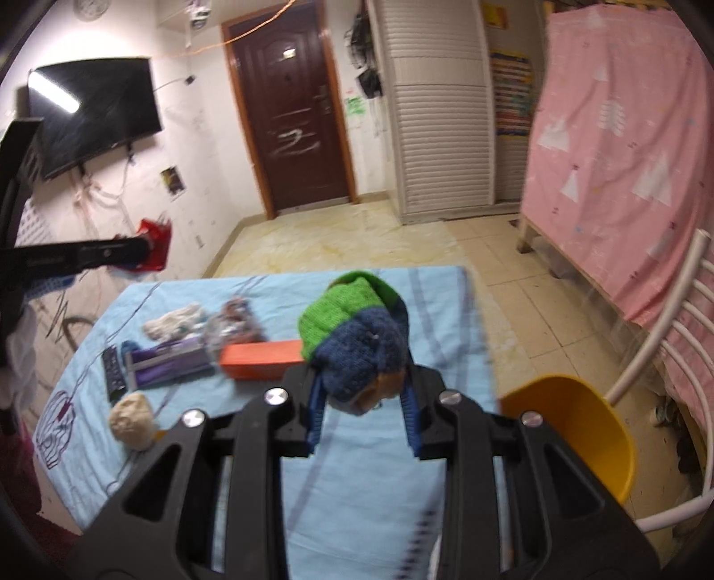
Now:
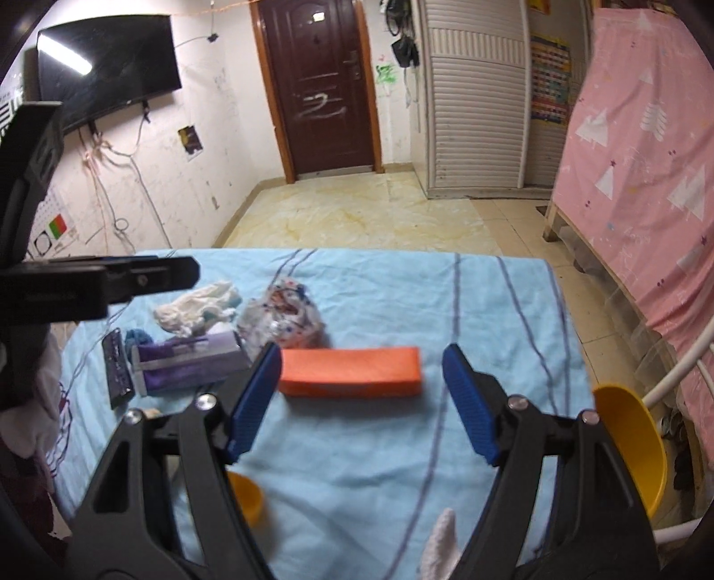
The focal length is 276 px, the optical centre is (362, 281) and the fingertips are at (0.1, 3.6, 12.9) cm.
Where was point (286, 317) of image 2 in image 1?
[234, 324]
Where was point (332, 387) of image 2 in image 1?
[261, 368]
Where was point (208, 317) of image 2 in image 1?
[183, 330]
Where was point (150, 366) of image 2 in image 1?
[139, 367]
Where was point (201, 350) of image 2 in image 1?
[175, 350]
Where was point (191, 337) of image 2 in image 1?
[169, 341]
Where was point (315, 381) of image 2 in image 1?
[250, 363]
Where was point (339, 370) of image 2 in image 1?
[267, 355]
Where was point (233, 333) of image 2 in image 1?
[200, 338]
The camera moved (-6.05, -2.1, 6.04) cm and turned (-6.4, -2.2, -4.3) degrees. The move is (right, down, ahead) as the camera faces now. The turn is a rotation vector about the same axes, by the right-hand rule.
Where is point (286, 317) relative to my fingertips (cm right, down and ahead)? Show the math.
Match in image 1: (234, 324)
Lens distortion: too large to triangulate
Depth by eye ≈ 18.8 cm
Right of the camera ≈ -5.3 cm
Down from the camera ≈ 2.6 cm
From the fingertips = (right, down, depth) - fingertips = (-5.3, 2.6, 18.8) - (0.1, 3.6, 12.9) = (-5.4, -1.0, 5.9) cm
Between the fingers? no
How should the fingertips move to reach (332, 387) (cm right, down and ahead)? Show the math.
Match in image 1: (261, 368)
Lens distortion: too large to triangulate
Depth by eye ≈ 15.3 cm
Right of the camera ≈ -1.8 cm
Down from the camera ≈ 6.2 cm
From the fingertips = (right, down, depth) - fingertips = (-1.8, 6.2, 15.3) - (0.1, 3.6, 12.9) = (-1.9, 2.6, 2.4) cm
Between the fingers? no
